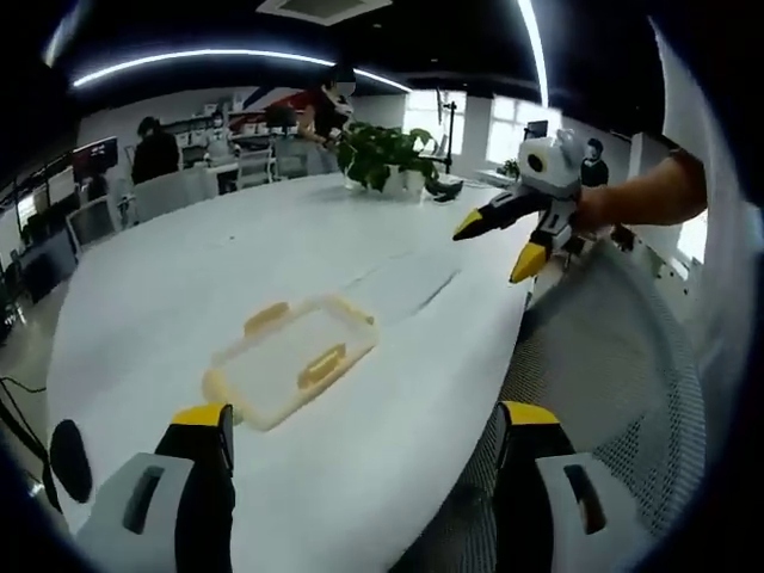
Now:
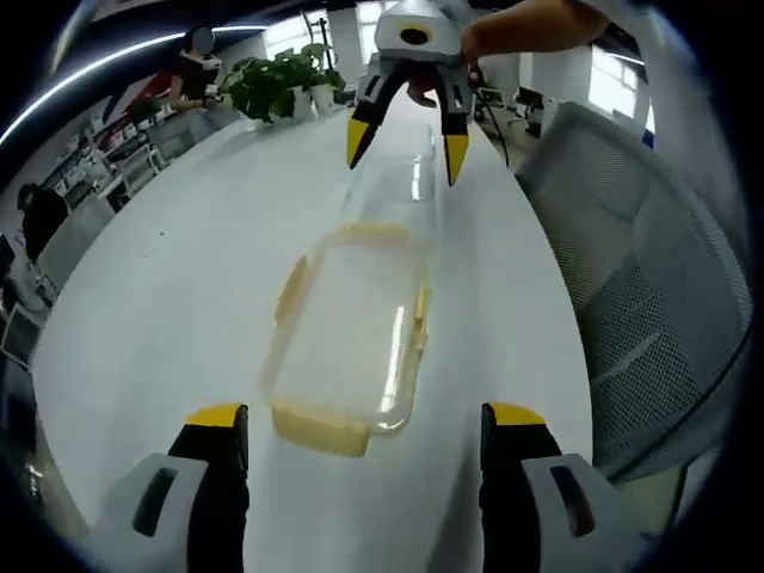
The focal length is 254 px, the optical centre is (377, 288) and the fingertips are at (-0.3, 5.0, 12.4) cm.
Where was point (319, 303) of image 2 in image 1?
[277, 337]
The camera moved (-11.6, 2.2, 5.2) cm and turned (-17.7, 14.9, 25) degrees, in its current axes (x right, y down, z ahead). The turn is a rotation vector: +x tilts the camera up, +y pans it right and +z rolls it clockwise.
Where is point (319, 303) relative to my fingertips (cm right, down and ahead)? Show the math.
Same point in image 1: (277, 337)
Lens distortion: small
With the camera's turn undone = (277, 337) rotated by (17.7, -14.9, -25) degrees = (215, 318)
Disparity in x = 215 - 319 = -104 px
Pixels from centre = 215 - 377 = -162 px
Depth = (focal length * move right - pixels from centre * move ahead) / disparity = (254 * (-11.6) - (-162) * 5.2) / (-104) = (-2946.4 - (-842.4)) / (-104) = -2104 / (-104) = 20.2 cm
Right of the camera = (x - centre x) * depth / focal length = (319 - 377) * 20.2 / 254 = -4.6 cm
Down from the camera = (y - centre y) * depth / focal length = (303 - 288) * 20.2 / 254 = 1.2 cm
From the fingertips = (right, down, depth) - fingertips = (-4.6, 1.2, 20.2) - (-0.3, 5.0, 12.4) = (-4.3, -3.8, 7.8) cm
Between the fingers? no
